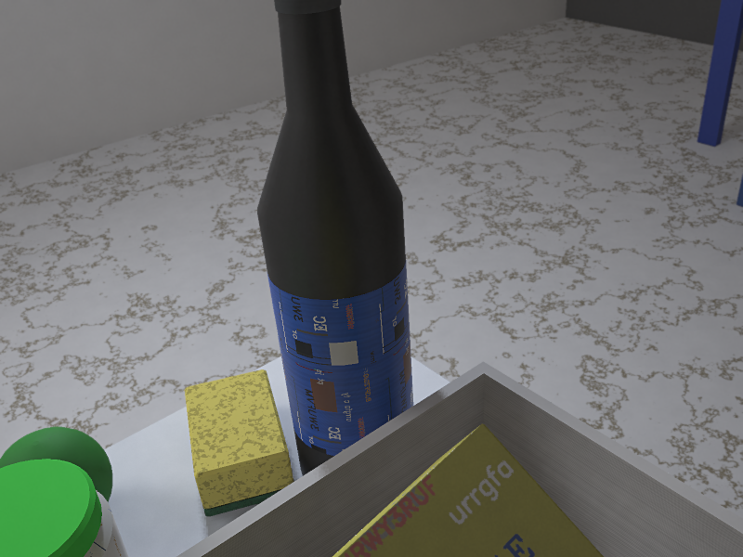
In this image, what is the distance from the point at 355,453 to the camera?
384 millimetres

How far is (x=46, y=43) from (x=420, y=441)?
2800 mm

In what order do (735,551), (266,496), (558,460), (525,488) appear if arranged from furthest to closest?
(266,496) → (558,460) → (735,551) → (525,488)

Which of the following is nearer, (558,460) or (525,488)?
(525,488)

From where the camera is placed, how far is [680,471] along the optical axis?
135.8 cm

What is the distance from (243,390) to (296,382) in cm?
9.0

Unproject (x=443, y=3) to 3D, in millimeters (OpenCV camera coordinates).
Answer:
(363, -1387, 3721)

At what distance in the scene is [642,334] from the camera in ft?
5.607

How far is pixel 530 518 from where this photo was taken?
22.8 centimetres

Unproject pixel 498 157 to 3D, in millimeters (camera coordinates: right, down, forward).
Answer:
(452, -432, 2632)

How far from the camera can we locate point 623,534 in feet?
1.278

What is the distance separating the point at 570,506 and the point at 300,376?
0.169 meters

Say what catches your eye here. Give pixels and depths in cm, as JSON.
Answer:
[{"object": "sponge", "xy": [236, 442], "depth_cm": 45.2}]

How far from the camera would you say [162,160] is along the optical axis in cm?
283.3

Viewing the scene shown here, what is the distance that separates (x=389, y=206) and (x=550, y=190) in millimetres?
2103

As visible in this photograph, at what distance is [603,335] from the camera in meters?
1.716

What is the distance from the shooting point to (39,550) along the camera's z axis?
0.994ft

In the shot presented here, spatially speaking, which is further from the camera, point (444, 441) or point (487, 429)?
point (444, 441)
